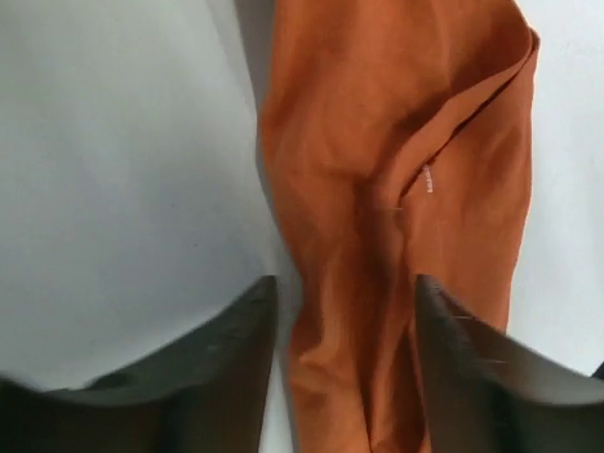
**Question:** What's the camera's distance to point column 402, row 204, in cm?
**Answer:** 16.1 cm or so.

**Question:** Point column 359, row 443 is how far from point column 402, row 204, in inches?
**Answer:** roughly 3.2 in

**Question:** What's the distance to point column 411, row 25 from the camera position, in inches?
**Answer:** It's 6.0 in away.

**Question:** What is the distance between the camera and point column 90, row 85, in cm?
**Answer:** 12.9 cm.

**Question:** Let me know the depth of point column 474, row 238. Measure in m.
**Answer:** It's 0.176 m away.

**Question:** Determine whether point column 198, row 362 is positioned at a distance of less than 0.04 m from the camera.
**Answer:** No

